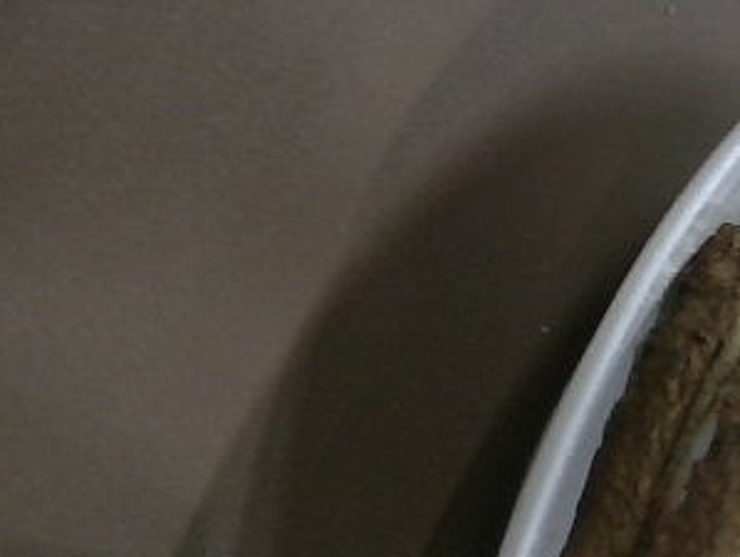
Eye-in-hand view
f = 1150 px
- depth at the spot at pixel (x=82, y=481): 0.14 meters
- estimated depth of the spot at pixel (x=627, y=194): 0.21 meters
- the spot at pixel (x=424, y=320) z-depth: 0.18 meters
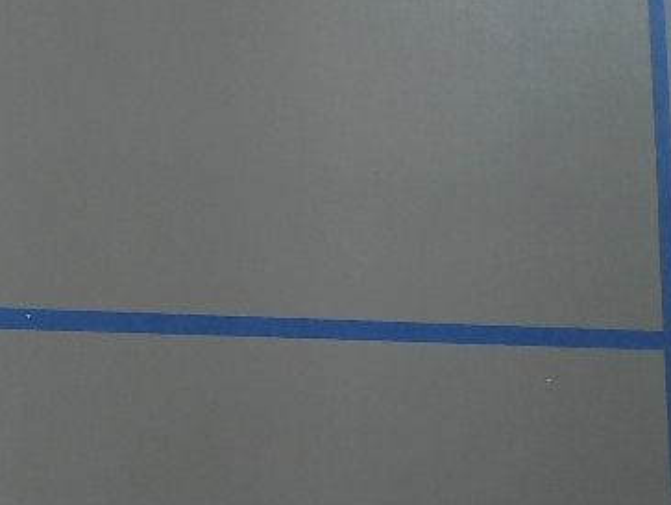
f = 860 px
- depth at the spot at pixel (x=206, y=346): 0.42 meters
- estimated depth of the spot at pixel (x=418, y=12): 0.46 meters
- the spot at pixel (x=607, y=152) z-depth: 0.48 meters
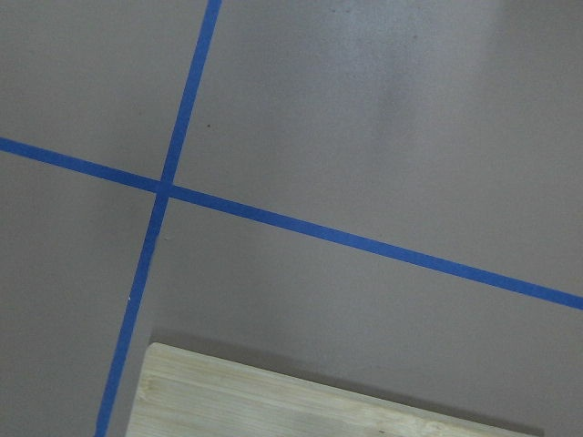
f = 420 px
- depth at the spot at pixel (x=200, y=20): 0.33 meters
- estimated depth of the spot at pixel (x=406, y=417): 0.33 meters
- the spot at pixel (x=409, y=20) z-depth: 0.33 meters
